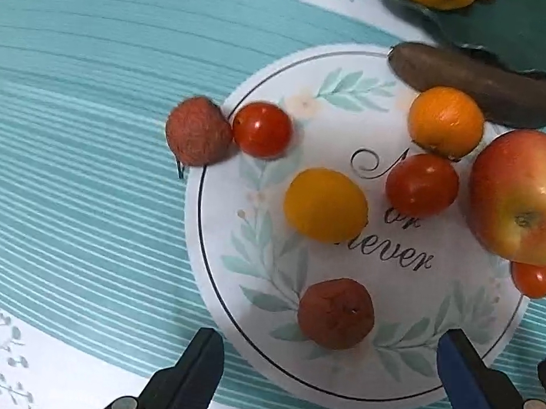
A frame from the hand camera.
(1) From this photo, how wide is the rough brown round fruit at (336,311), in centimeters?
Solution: 3.2 cm
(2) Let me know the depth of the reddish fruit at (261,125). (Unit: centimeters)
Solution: 14.9 cm
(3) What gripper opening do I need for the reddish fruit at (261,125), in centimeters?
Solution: 2.6 cm
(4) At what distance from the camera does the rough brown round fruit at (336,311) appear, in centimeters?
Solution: 14.5 cm
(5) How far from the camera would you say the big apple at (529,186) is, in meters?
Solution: 0.140 m
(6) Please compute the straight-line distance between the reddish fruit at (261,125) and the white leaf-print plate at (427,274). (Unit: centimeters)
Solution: 10.9 cm
